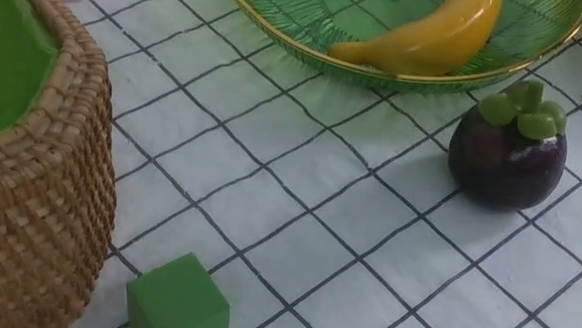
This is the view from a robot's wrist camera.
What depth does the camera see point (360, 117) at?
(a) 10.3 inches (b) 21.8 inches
(b) 21.8 inches
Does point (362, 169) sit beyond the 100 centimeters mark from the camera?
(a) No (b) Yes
(a) No
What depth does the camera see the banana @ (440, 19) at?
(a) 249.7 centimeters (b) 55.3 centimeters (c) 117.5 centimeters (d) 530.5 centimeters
(b) 55.3 centimeters
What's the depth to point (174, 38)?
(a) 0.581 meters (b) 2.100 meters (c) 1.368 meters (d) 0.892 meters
(a) 0.581 meters
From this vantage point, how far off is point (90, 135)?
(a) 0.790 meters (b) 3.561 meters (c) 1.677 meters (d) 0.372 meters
(d) 0.372 meters
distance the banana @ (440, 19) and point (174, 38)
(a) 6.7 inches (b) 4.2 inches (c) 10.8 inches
(a) 6.7 inches
